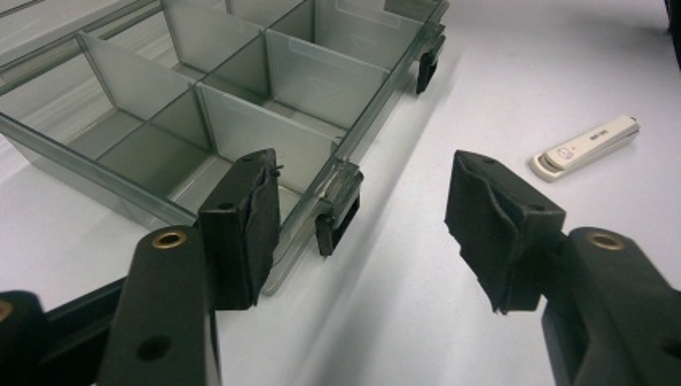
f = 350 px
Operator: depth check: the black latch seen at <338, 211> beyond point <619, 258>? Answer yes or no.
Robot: Yes
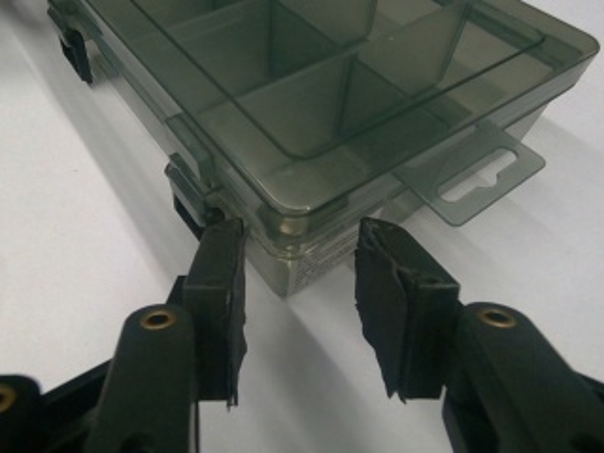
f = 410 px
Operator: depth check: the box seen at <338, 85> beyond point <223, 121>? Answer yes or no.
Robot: Yes
